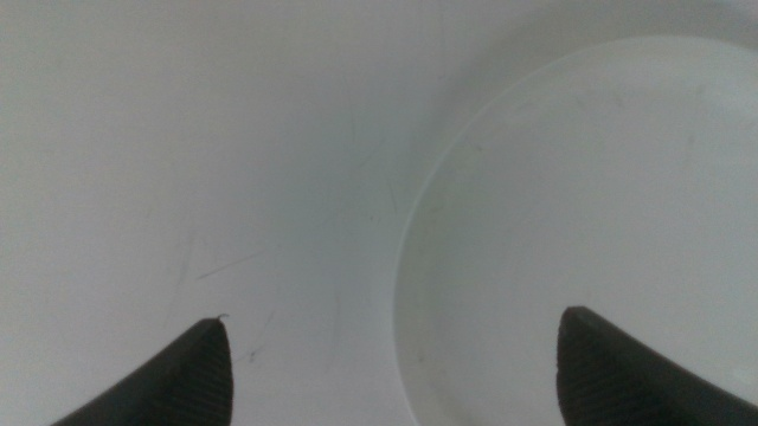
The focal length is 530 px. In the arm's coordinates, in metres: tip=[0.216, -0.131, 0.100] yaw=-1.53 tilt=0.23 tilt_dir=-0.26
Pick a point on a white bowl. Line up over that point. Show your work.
White bowl: pixel (593, 237)
Going straight down, the gripper lands at: (379, 259)
Gap right in the image ≈ 0.077 m
Gap up in the image ≈ 0.006 m
Image right, in the arm's axes = (cos(yaw), sin(yaw)) = (cos(-1.53), sin(-1.53)) = (0.041, -0.999)
Image up, in the arm's axes = (-sin(yaw), cos(yaw)) = (0.999, 0.041)
Move = gap right × image right + gap up × image up = 0.077 × (0.041, -0.999) + 0.006 × (0.999, 0.041) = (0.009, -0.077) m
Goal = tip + move = (0.216, -0.131) + (0.009, -0.077) = (0.225, -0.208) m
Length of the move = √(0.009² + (-0.077)²) = 0.078 m
Already lined up (within 0.02 m)? 0.078 ≥ 0.02, so no
